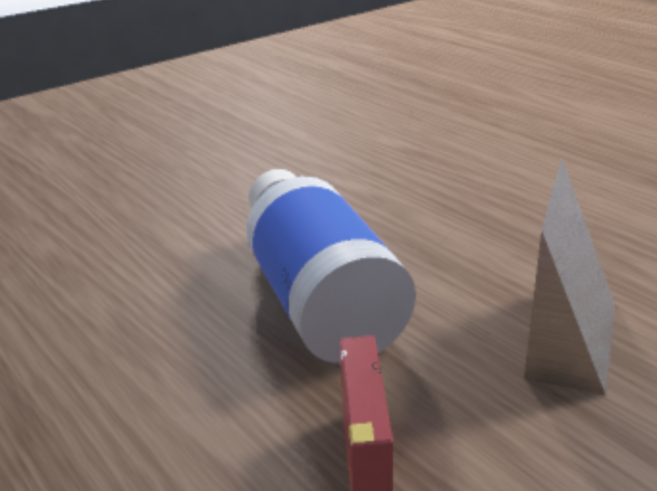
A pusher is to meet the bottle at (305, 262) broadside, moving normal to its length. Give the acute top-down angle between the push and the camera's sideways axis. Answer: around 20°
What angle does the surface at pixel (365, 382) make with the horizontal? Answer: around 0°
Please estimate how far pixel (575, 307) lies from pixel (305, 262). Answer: around 11 centimeters
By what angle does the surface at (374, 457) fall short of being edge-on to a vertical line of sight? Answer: around 0°
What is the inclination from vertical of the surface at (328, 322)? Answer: around 0°
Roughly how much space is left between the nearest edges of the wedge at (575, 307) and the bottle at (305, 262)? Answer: around 5 centimeters
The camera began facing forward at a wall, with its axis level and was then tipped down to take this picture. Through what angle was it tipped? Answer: around 32°
